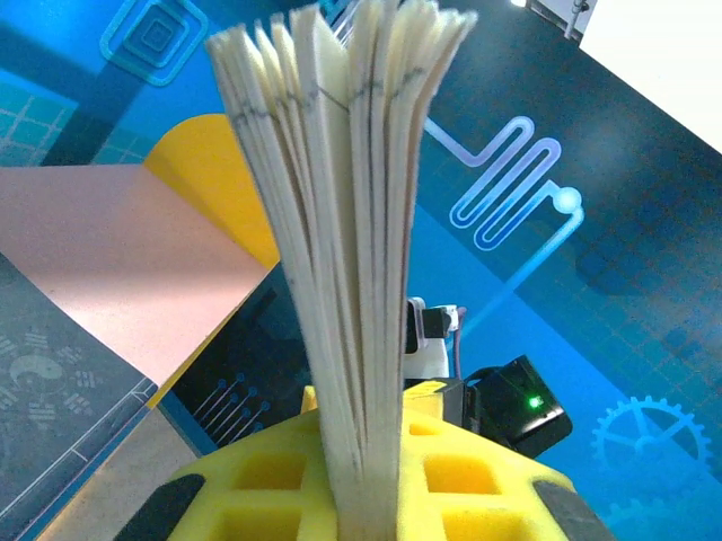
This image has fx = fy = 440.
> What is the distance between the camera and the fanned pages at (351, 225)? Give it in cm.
Depth: 4.7 cm.
